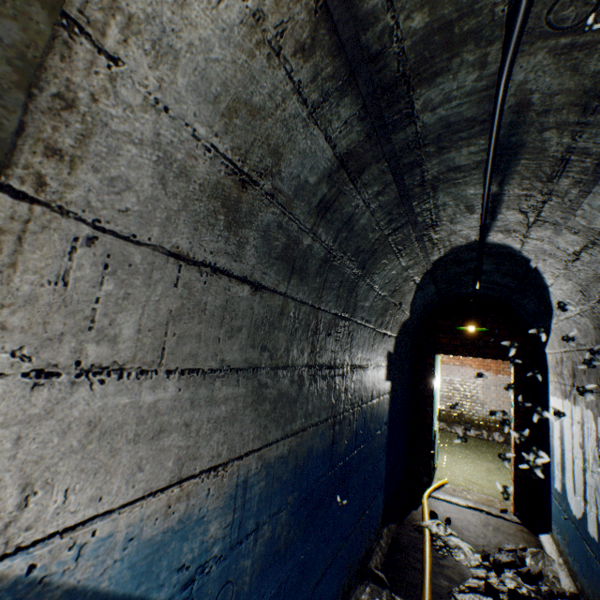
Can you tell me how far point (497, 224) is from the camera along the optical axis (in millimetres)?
2217

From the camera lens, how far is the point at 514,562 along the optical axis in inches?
119

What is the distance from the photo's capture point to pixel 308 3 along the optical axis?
2.57 ft

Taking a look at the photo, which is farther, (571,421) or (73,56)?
(571,421)

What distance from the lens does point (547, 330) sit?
360 cm

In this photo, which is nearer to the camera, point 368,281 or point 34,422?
point 34,422

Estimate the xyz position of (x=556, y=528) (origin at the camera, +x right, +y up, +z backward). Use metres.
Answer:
(2.87, -2.56, -3.36)

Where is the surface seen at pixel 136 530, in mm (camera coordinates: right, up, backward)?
(-432, -607, -792)

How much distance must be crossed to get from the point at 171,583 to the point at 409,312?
3.63m

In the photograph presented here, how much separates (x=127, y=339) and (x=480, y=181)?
193cm

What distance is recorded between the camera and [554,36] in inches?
36.5

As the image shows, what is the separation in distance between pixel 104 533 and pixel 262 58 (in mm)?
1284

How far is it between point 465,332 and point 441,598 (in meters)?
3.37

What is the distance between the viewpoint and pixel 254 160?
1.00 meters

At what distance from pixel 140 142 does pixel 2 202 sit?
308 mm

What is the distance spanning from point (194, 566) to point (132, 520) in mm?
354

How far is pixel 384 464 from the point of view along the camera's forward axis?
11.1 feet

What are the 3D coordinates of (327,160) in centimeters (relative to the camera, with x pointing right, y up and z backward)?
(11, 57, -124)

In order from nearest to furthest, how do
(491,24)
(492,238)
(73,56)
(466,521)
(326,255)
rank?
(73,56) → (491,24) → (326,255) → (492,238) → (466,521)

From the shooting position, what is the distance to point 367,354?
266 cm

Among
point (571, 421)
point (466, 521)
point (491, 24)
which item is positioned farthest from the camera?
point (466, 521)

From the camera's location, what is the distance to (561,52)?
0.97m

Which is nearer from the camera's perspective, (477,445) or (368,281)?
(368,281)
